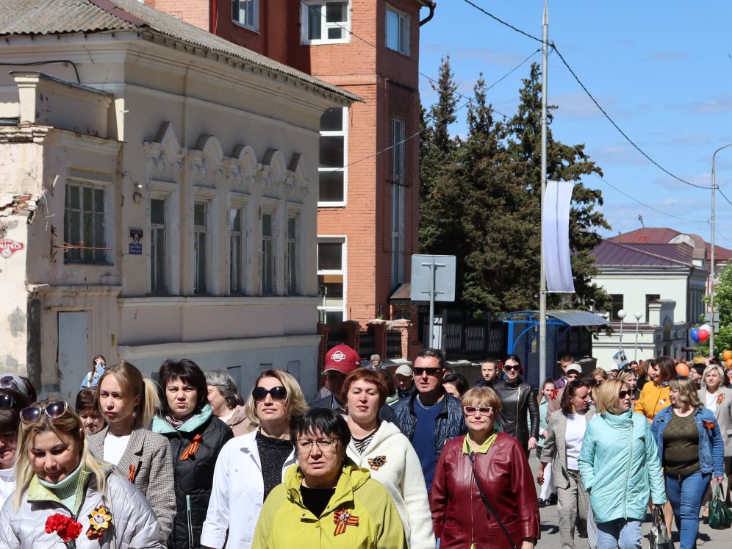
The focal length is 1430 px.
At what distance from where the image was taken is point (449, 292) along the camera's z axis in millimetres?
24737

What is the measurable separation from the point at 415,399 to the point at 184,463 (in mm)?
2535

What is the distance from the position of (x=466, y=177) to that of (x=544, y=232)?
25345 millimetres

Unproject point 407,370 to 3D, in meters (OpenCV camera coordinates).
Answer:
(0.55, 1.27, 18.88)

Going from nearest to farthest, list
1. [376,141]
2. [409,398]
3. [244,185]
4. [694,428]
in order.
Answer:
[409,398] → [694,428] → [244,185] → [376,141]

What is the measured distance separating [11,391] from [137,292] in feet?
61.1

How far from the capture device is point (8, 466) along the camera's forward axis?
630 cm

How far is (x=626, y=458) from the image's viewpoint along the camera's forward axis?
1077 centimetres

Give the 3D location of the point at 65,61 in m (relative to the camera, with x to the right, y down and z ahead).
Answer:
(-5.11, -3.62, 24.43)

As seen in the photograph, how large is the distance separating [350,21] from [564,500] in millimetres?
28179

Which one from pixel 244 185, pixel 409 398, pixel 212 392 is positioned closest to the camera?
pixel 212 392

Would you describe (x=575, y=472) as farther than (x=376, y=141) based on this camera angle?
No

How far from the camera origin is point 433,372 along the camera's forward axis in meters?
9.43

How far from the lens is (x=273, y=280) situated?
32.3m

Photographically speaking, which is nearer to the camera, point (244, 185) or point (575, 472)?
point (575, 472)

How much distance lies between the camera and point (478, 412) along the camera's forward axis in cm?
845

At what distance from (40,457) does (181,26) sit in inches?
1000

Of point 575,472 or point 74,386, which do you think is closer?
point 575,472

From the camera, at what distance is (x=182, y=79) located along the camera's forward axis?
26672 mm

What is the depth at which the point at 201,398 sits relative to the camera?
7516mm

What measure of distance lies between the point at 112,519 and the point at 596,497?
623 cm

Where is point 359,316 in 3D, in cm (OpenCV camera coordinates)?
(-18, 122, 4159)

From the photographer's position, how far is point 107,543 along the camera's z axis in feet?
17.1
